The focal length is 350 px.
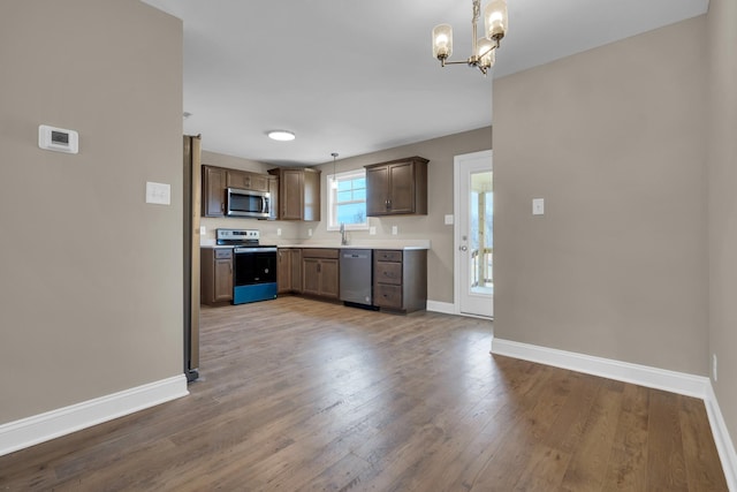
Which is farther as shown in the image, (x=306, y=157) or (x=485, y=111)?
(x=306, y=157)

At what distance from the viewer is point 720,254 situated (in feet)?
5.62

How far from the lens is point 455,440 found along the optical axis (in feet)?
5.30

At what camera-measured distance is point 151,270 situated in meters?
2.00

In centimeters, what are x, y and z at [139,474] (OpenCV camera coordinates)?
(-90, 90, 138)

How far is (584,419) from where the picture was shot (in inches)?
71.5

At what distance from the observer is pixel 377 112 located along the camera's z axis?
3738mm

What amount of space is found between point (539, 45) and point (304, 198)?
167 inches

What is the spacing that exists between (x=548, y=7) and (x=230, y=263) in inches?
176

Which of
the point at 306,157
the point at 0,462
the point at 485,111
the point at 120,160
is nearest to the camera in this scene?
the point at 0,462

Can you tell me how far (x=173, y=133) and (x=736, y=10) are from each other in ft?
8.81

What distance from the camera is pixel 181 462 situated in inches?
57.2

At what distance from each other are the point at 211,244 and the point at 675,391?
5.42 meters

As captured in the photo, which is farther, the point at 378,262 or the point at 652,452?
the point at 378,262

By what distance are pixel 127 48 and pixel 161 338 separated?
5.29 ft

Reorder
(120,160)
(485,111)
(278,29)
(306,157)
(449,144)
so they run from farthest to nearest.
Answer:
1. (306,157)
2. (449,144)
3. (485,111)
4. (278,29)
5. (120,160)

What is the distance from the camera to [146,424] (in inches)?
69.4

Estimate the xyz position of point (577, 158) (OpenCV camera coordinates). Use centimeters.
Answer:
(149, -62, 251)

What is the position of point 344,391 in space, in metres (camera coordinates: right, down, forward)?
(-0.14, 0.89, 2.16)

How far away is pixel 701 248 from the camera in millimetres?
2105

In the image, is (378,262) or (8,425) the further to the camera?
(378,262)

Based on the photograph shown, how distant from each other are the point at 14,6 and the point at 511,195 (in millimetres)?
3074

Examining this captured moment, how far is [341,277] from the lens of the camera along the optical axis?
502cm
